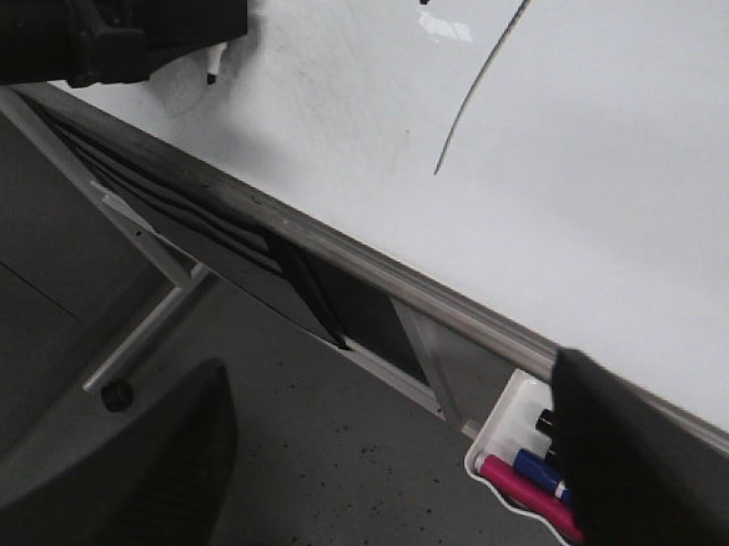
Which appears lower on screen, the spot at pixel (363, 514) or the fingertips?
In the picture, the spot at pixel (363, 514) appears lower than the fingertips.
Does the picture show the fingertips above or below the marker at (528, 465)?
The fingertips appear above the marker at (528, 465) in the picture.
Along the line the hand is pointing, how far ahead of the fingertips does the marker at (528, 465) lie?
Approximately 220 mm.
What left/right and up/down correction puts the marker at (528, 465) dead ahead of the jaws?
Slide 94 mm right and 210 mm down.
